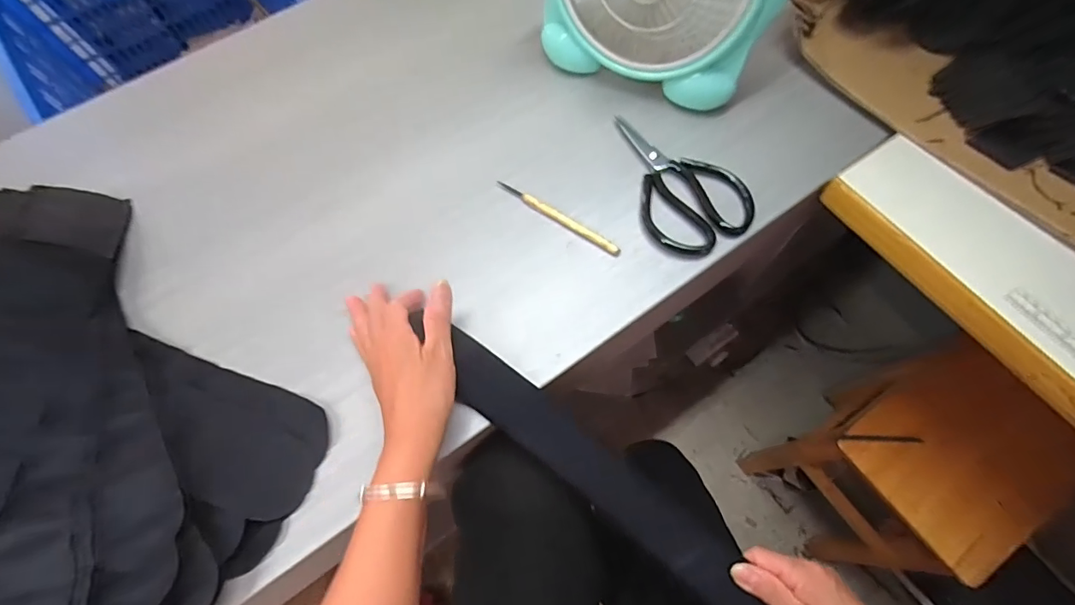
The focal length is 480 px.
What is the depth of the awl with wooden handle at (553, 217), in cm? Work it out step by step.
Endpoints: (497, 180), (619, 253)
True size ~ 14.3 cm
Size in the image = sqrt((619 - 497)**2 + (253 - 180)**2) = 142 px
Distance = focal length * true size / size in the image = 480 * 14.3 / 142 = 48.3 cm
